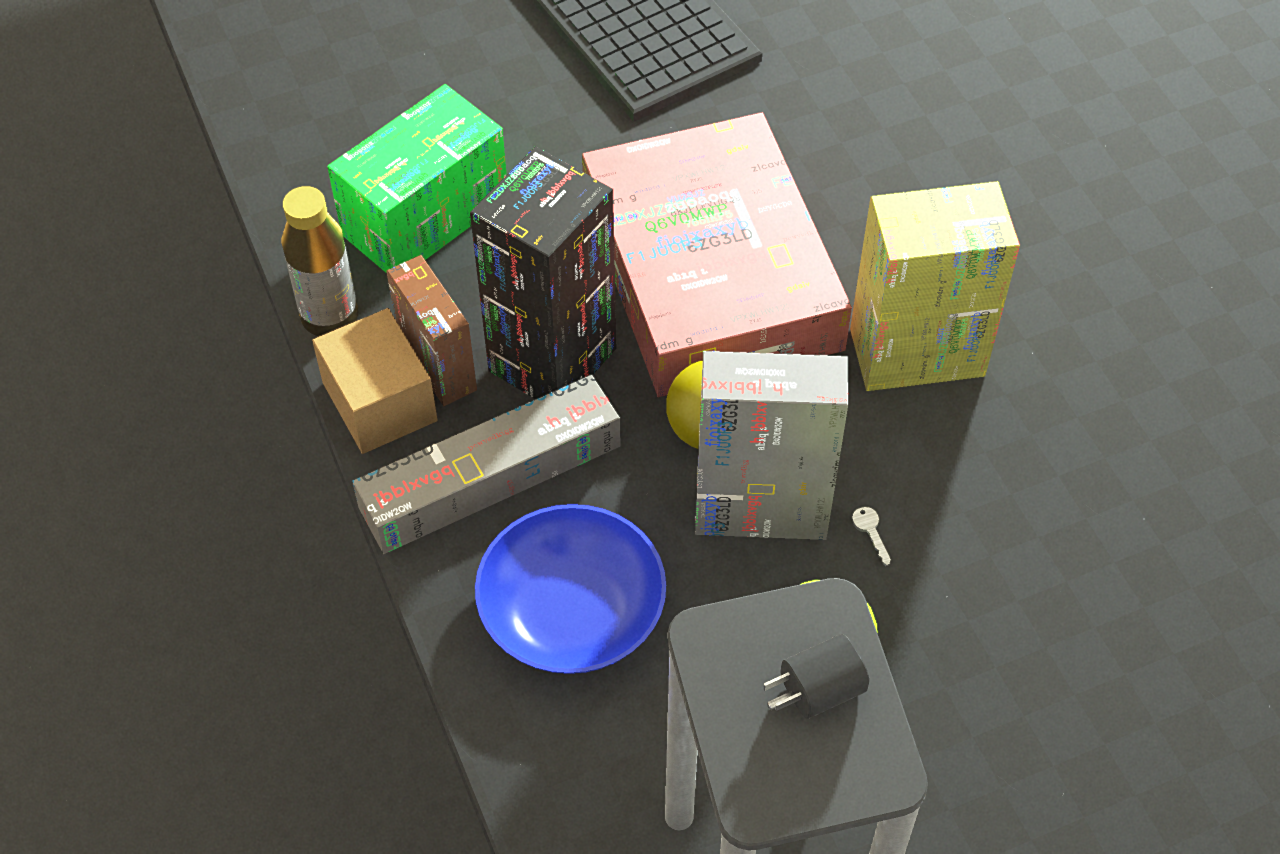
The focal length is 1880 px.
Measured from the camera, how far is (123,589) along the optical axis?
6.734ft

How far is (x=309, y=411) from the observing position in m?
2.182

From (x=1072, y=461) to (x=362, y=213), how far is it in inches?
22.39

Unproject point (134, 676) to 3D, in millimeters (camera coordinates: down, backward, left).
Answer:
(264, -1994, 536)

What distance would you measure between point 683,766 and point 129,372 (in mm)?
1266

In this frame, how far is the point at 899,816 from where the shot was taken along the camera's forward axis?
3.171ft

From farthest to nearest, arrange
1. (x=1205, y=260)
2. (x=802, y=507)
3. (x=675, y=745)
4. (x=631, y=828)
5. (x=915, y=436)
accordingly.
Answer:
(x=1205, y=260) → (x=915, y=436) → (x=802, y=507) → (x=631, y=828) → (x=675, y=745)

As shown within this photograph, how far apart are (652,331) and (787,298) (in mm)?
105

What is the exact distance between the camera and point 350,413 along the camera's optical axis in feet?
4.463

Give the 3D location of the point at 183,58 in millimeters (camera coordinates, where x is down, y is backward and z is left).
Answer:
(-317, -1619, 393)

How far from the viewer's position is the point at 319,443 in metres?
2.157

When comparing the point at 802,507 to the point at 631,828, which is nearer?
the point at 631,828

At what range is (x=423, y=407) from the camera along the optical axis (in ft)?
4.551

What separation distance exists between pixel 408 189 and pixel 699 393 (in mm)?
280

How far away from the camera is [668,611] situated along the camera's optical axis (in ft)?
4.337

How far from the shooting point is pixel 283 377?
2209 mm

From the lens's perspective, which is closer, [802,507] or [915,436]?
[802,507]

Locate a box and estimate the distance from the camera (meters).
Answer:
[417,179], 1.432 meters
